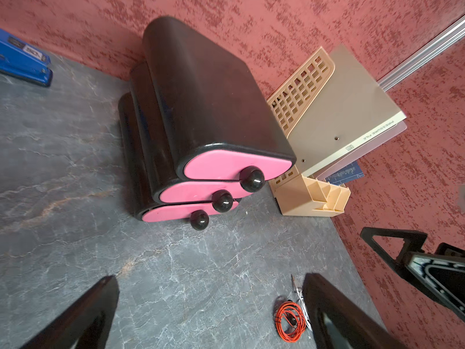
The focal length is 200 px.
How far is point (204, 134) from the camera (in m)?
0.183
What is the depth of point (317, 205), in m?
0.510
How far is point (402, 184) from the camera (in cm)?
62.3
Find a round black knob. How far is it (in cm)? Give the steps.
Pixel: (251, 177)
Opposite edges: (246, 167), (257, 190)
Apparent span = √((257 − 246)² + (190 − 167)²) = 25 px
True span ≈ 2.9 cm
Distance from the camera = focal length × true span / apparent span = 200 × 2.9 / 25 = 23.2 cm
